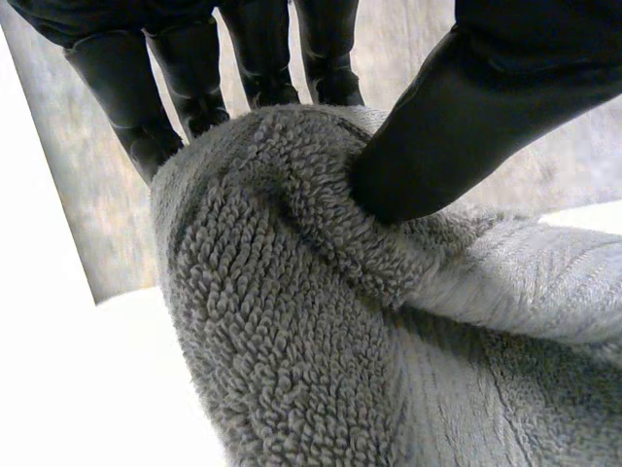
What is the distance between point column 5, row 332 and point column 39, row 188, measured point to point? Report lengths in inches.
about 8.0 in
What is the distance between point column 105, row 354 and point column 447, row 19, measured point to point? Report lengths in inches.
about 25.8 in
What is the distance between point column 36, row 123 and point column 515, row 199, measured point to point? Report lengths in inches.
about 29.9 in
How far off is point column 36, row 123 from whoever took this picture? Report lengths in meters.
about 0.546 m
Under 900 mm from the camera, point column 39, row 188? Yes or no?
yes
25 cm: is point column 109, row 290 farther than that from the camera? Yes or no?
yes
